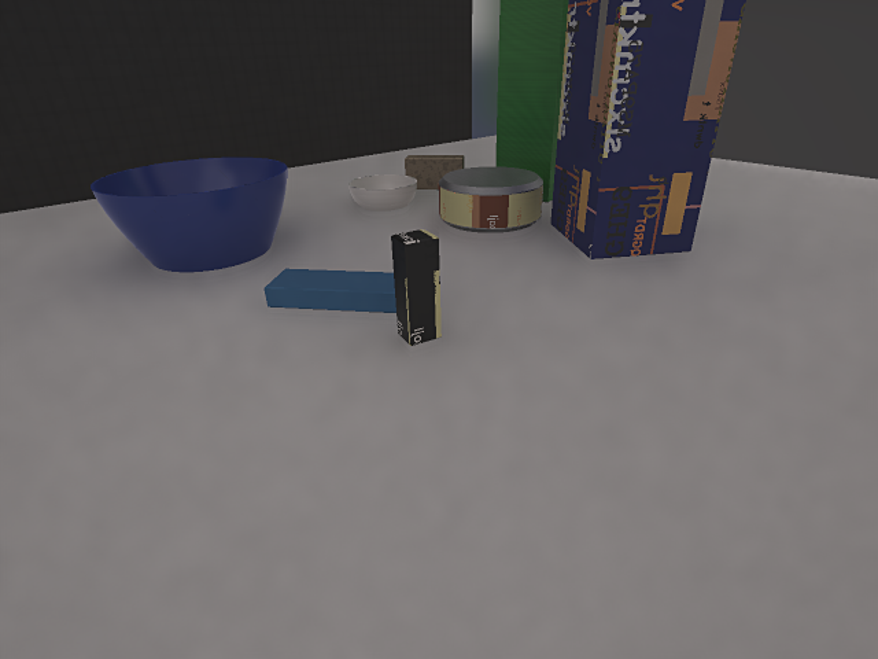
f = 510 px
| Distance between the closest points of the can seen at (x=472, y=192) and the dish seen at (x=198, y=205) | 4.6 in |
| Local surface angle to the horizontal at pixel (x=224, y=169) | 77° |
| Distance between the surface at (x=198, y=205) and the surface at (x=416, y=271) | 6.3 in |
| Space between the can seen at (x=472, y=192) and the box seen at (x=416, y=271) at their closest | 6.0 in |
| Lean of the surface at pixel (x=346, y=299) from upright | 0° |
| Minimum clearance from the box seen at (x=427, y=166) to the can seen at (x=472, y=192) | 2.4 in |
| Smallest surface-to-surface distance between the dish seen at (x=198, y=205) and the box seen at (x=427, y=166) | 6.3 in |
